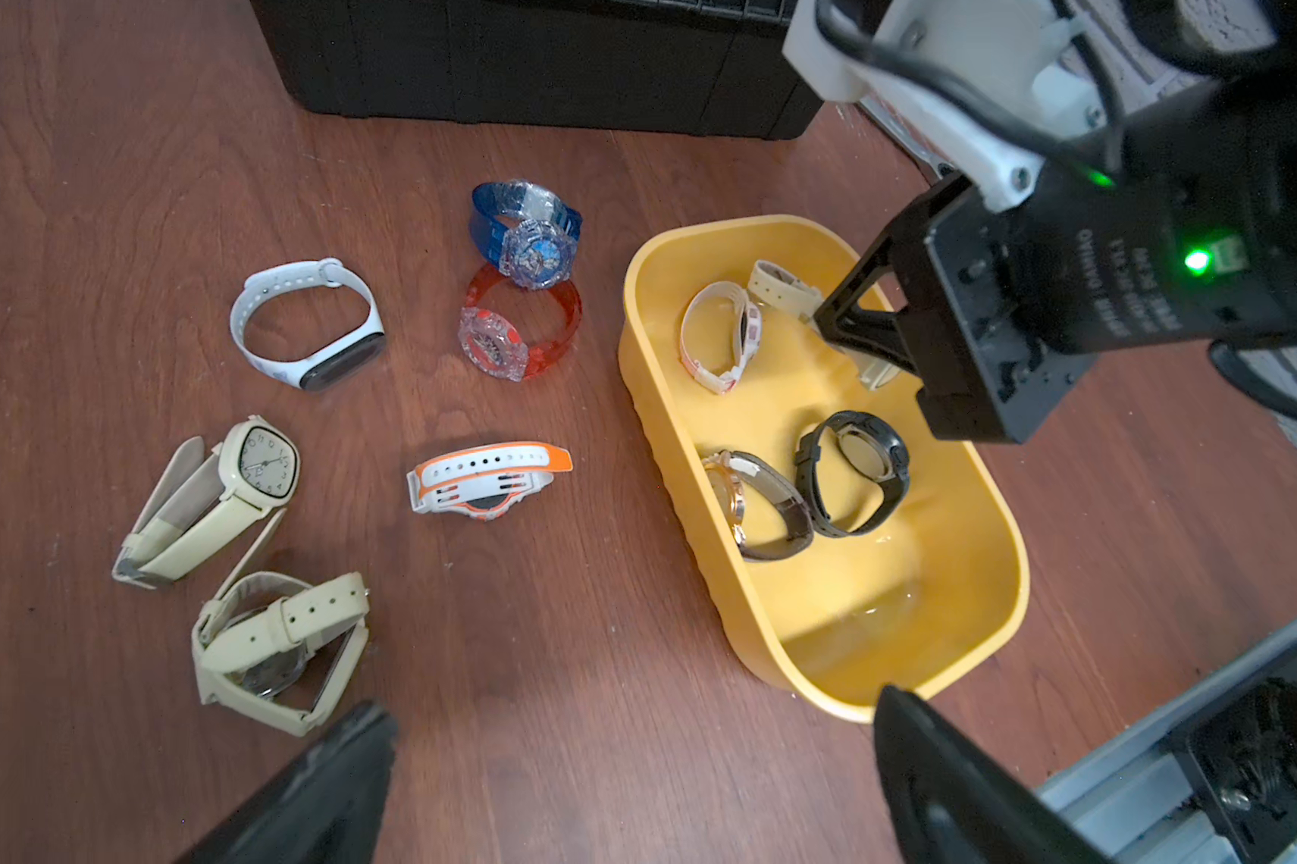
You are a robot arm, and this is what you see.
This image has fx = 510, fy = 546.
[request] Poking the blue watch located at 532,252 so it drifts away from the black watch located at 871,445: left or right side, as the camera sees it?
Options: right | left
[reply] right
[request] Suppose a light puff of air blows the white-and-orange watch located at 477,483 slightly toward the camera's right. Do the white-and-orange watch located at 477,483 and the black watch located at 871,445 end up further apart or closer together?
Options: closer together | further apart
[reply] closer together
